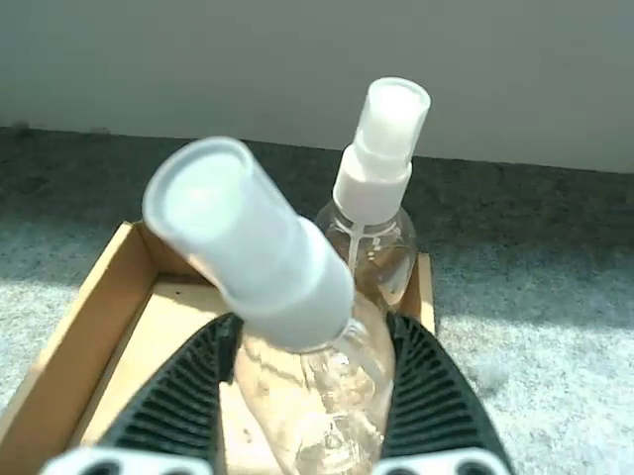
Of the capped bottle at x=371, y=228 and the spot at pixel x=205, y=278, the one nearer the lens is the capped bottle at x=371, y=228.
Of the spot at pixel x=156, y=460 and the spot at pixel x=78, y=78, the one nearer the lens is the spot at pixel x=156, y=460.
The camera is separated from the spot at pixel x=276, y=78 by 31 cm.
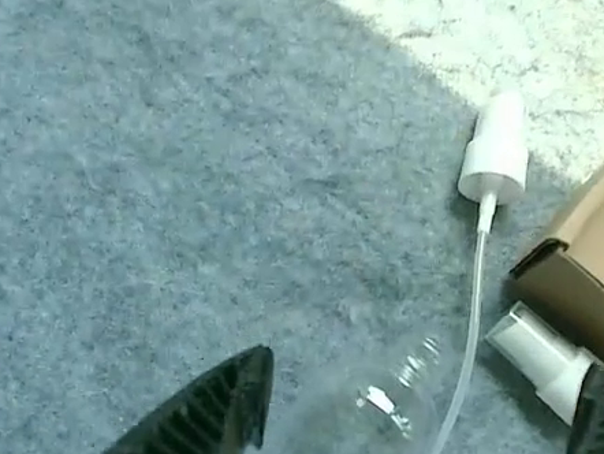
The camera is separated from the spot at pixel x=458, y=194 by 23 cm.
